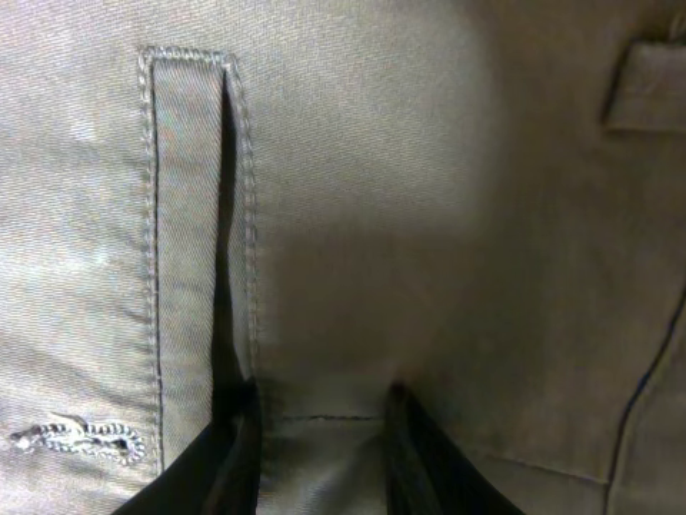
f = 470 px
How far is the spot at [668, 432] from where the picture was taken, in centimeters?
9 cm
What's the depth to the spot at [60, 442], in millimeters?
90 mm
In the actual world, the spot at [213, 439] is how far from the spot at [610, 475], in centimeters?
8 cm
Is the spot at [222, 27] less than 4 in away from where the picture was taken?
Yes
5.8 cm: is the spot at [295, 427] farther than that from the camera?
Yes
